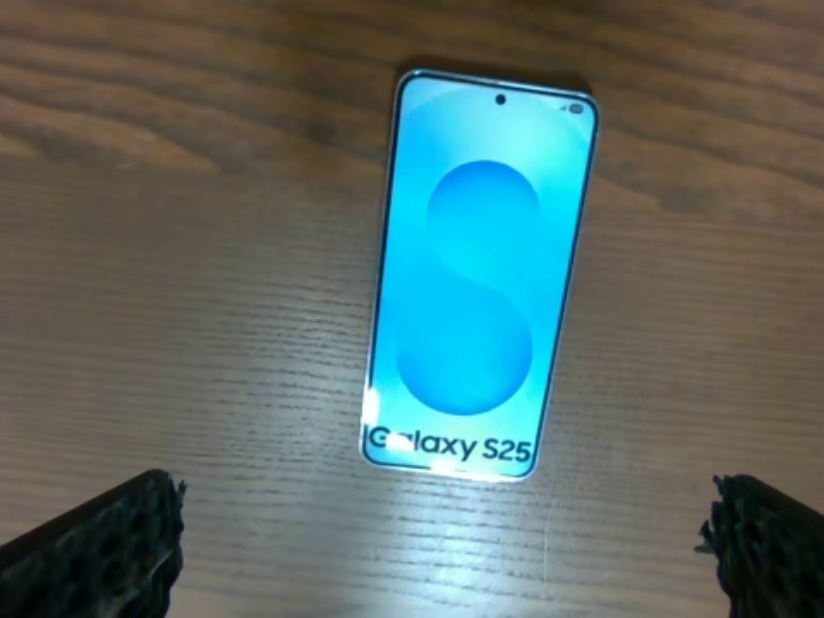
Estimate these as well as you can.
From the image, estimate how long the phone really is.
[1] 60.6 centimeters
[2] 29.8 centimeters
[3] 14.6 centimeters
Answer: [3]
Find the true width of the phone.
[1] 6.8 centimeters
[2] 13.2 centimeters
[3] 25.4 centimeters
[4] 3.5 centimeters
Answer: [1]
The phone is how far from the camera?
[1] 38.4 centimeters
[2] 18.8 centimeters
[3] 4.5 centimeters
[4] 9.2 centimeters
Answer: [2]
